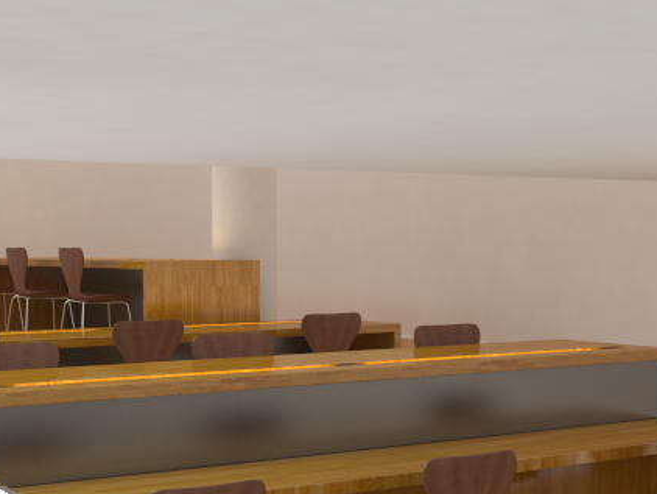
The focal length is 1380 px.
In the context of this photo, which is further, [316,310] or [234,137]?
[316,310]

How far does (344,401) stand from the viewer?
206 inches

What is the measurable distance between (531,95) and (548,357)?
4.36 m

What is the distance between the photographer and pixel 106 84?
142 cm

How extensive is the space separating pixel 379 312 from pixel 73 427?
615 cm

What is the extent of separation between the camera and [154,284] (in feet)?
27.1

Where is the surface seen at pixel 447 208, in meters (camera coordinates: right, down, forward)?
(0.86, -0.28, 9.94)

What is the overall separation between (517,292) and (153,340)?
10.1ft

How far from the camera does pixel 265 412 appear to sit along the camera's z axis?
16.6 ft

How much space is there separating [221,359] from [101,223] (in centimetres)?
646

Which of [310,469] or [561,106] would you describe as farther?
[310,469]

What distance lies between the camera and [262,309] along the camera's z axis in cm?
914

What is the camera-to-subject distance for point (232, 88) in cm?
144

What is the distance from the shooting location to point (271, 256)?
30.2ft

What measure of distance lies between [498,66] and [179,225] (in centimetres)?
1123

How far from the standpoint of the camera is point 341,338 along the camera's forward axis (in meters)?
7.75

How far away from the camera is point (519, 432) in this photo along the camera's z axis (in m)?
5.68

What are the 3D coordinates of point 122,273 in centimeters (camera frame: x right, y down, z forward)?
(-152, 20, 1035)

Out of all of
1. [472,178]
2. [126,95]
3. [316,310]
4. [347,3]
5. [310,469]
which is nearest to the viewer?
[347,3]

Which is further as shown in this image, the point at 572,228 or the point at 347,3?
the point at 572,228

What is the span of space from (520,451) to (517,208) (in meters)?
4.24

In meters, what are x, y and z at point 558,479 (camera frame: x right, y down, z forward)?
(0.96, 0.98, 5.73)

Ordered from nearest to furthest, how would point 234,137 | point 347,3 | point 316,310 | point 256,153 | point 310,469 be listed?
point 347,3 < point 234,137 < point 256,153 < point 310,469 < point 316,310
